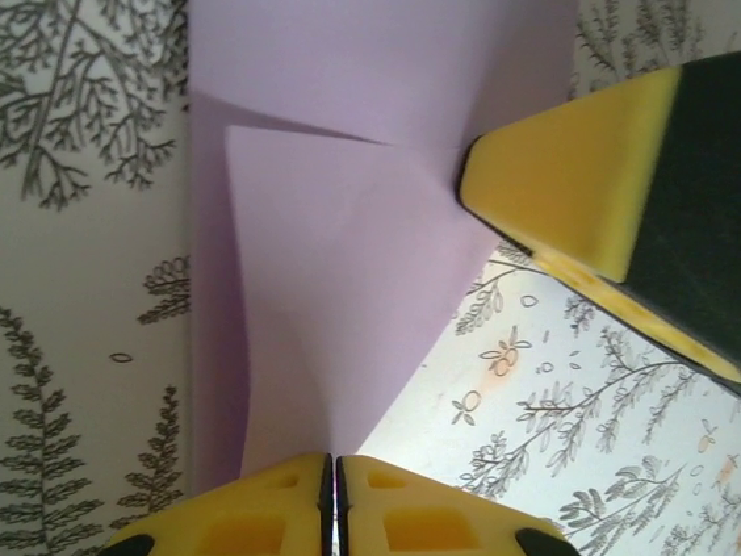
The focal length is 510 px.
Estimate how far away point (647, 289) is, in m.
0.081
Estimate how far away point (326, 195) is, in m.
0.096
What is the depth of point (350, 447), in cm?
11.2
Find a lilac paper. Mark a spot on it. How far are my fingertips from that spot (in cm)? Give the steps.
Where the fingertips would meet: pixel (334, 477), depth ≈ 9.4 cm
Lilac paper: pixel (360, 253), depth ≈ 10.3 cm
Ahead = object depth − fingertip depth = 10.3 − 9.4 = 0.9 cm
Right of the fingertips ≈ 0.5 cm
Down from the fingertips ≈ -4.2 cm
Total distance = √(ahead² + right² + down²) = √(0.9² + 0.5² + (-4.2)²) = 4.3 cm
